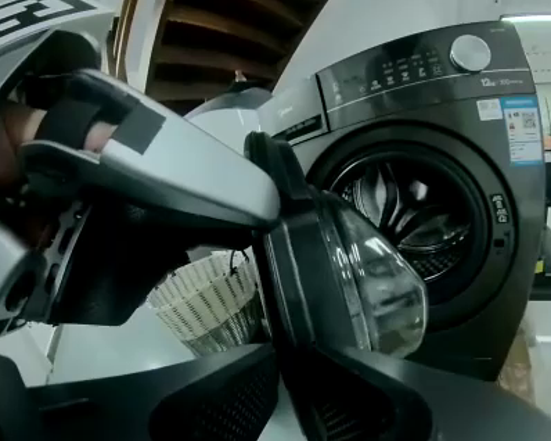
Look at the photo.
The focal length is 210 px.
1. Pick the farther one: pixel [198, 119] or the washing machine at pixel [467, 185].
pixel [198, 119]
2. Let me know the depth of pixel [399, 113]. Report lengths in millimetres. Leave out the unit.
314
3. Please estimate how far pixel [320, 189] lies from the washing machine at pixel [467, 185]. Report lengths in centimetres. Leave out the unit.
30.5
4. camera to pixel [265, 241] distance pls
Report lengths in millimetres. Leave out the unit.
111
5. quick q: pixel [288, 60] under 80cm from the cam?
nope
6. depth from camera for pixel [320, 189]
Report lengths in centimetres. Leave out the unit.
48.4
